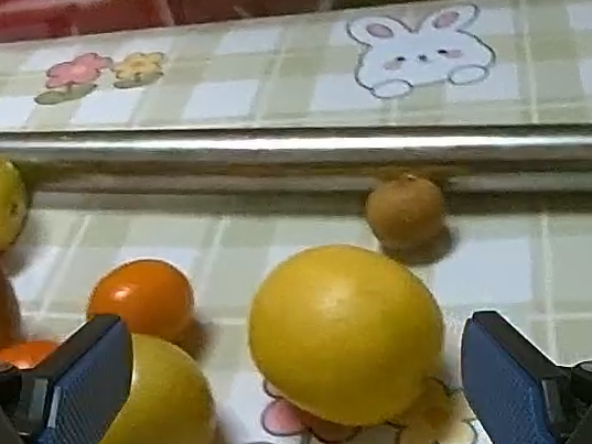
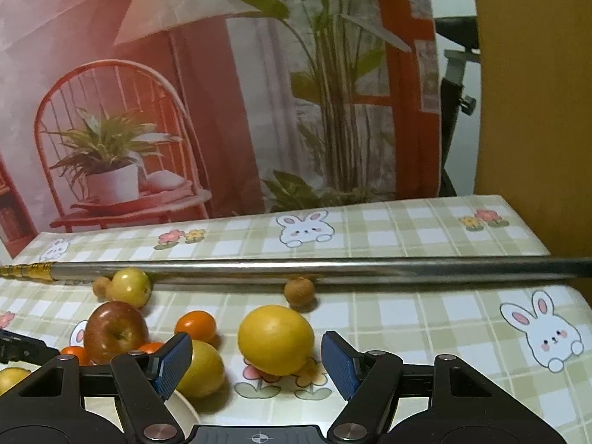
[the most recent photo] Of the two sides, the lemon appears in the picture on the left.
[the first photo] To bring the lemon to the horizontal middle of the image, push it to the right.
